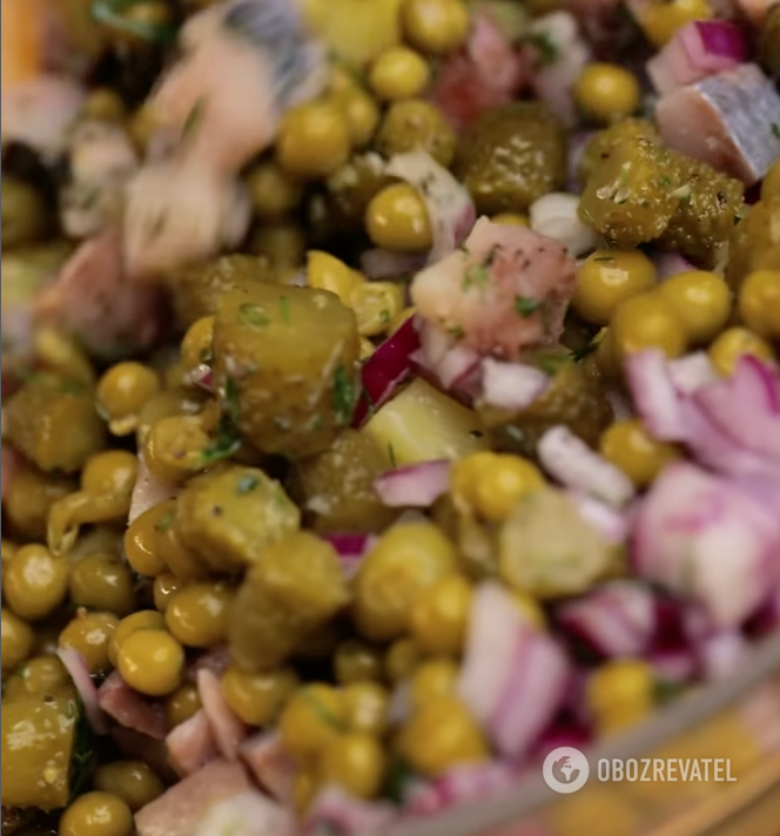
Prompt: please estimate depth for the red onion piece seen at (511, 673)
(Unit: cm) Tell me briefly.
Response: Measured from the camera, the red onion piece seen at (511, 673) is 19.8cm away.

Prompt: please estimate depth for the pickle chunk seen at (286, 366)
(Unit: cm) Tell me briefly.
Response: Measured from the camera, the pickle chunk seen at (286, 366) is 23.6cm away.

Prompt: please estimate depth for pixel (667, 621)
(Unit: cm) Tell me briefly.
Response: Measured from the camera, pixel (667, 621) is 20.0cm away.

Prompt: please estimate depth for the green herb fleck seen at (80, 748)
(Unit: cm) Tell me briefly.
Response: Measured from the camera, the green herb fleck seen at (80, 748) is 25.6cm away.

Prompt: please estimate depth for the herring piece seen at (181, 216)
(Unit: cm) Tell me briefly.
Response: Measured from the camera, the herring piece seen at (181, 216) is 26.7cm away.

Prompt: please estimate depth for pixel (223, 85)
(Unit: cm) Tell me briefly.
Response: Measured from the camera, pixel (223, 85) is 26.3cm away.

